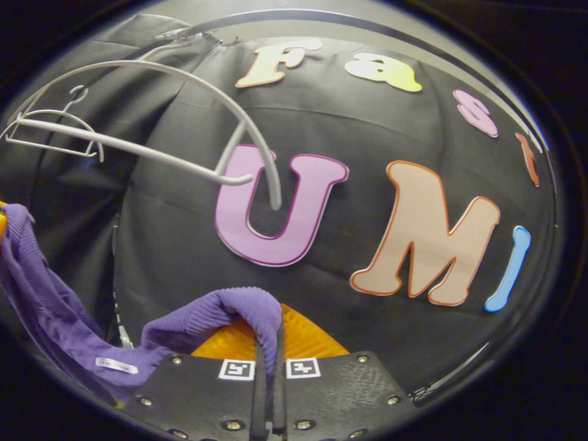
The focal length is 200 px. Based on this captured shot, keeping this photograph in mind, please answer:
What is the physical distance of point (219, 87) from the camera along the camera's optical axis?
48.0cm

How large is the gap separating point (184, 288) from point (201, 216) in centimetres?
23.6

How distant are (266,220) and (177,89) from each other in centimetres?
66.3

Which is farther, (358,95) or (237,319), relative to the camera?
(358,95)

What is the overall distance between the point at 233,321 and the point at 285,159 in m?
0.390

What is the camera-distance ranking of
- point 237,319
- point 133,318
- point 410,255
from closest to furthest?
point 237,319
point 410,255
point 133,318

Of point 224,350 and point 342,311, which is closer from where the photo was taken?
point 224,350

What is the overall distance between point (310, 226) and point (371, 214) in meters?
0.128

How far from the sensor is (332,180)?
1.272ft

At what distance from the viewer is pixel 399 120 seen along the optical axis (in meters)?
0.363

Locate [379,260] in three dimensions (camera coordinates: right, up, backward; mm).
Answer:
(170, -87, -352)

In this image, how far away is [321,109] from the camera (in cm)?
40.5

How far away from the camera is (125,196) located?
1.647ft

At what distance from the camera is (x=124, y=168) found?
1.507 feet

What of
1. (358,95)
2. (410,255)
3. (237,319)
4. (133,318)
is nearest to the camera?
(237,319)

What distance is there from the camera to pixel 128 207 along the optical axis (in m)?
0.499

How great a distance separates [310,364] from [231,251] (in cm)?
40.8

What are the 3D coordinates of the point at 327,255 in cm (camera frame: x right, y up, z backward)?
(7.0, -7.9, -38.7)

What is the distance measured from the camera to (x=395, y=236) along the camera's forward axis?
34.1 cm

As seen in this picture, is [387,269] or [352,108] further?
[352,108]

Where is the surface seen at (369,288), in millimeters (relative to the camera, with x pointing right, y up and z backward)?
(157, -153, -357)

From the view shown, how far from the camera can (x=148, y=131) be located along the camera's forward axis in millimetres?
452

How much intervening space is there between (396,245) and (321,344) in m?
0.318
